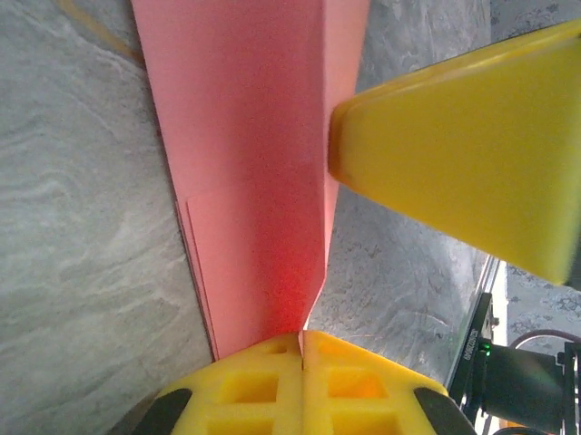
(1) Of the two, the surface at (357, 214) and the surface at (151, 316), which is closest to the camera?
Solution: the surface at (151, 316)
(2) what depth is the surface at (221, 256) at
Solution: approximately 8.0 centimetres
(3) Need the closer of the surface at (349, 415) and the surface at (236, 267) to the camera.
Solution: the surface at (349, 415)
